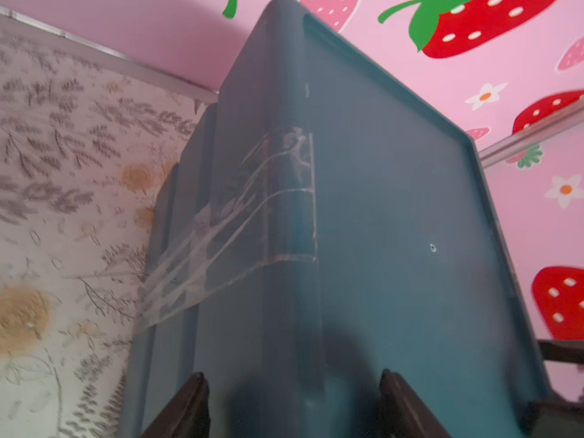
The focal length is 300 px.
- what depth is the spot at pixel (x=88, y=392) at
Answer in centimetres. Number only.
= 22.3
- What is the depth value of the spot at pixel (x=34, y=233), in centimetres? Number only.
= 23.5
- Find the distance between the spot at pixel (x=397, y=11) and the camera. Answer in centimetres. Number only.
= 35.2
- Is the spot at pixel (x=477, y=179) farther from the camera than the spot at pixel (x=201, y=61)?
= No.
